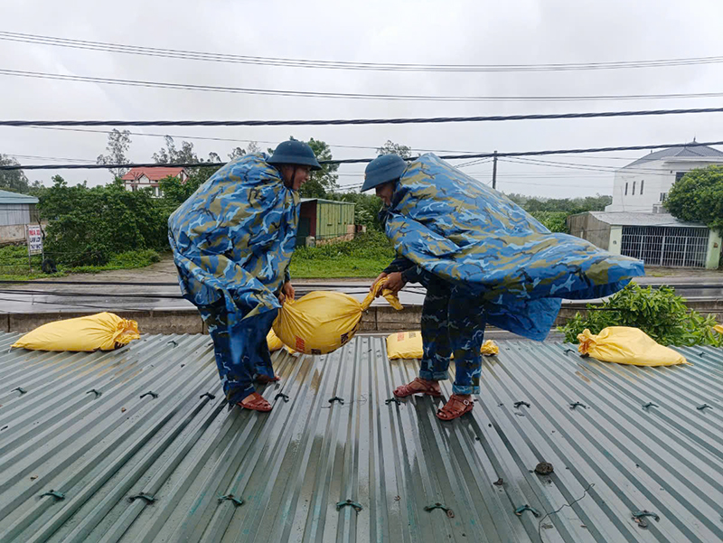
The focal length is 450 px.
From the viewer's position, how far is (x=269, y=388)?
10.3 feet

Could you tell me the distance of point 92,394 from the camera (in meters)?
2.96

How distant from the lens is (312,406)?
112 inches

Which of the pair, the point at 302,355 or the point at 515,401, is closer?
the point at 515,401

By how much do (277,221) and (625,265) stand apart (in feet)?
5.96

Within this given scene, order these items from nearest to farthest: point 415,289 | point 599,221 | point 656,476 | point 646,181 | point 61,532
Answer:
point 61,532, point 656,476, point 415,289, point 599,221, point 646,181

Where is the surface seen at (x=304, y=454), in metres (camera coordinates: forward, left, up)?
(2.27, 0.29, -0.92)

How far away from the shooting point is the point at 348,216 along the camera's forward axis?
72.7 feet

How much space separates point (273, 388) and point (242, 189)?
141 cm

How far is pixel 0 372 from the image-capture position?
3.38 meters

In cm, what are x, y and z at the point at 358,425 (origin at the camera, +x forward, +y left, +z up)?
(259, 2, -88)

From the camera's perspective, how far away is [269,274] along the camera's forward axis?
261cm

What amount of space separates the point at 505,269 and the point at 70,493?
215 cm

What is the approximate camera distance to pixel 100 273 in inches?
612

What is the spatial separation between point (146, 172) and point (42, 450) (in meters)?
47.4

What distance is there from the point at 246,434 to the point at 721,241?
73.4 feet

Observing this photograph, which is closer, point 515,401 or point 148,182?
point 515,401

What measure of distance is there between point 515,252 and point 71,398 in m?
2.84

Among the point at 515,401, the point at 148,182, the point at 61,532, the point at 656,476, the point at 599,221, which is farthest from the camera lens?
the point at 148,182

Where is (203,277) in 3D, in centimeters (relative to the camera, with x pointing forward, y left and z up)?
(242, 85, -3)

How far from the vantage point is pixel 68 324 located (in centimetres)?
409

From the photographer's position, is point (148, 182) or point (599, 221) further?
point (148, 182)

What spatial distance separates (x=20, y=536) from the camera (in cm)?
165
